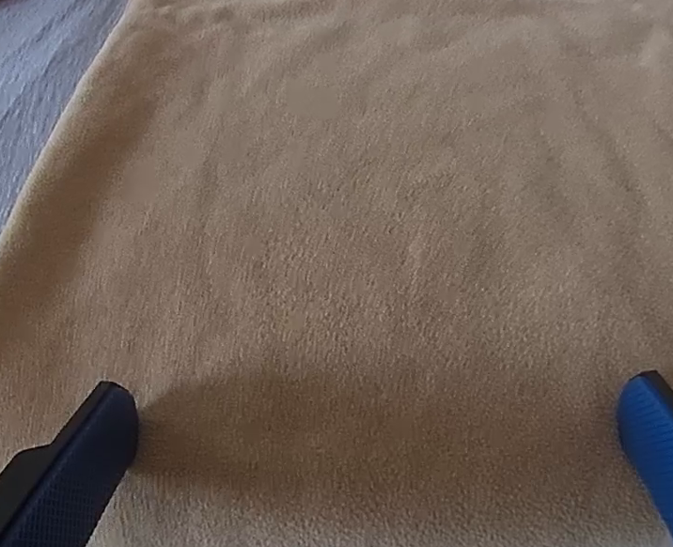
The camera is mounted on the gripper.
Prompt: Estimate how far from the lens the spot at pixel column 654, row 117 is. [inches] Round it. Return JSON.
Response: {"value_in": 6}

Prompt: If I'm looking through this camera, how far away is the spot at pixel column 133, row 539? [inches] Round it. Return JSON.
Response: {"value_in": 4}

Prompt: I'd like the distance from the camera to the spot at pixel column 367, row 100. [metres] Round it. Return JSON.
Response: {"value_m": 0.17}

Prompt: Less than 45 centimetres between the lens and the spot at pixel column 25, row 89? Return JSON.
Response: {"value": true}

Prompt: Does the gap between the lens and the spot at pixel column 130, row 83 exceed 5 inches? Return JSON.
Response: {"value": true}

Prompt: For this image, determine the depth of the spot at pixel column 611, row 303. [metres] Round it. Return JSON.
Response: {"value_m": 0.12}

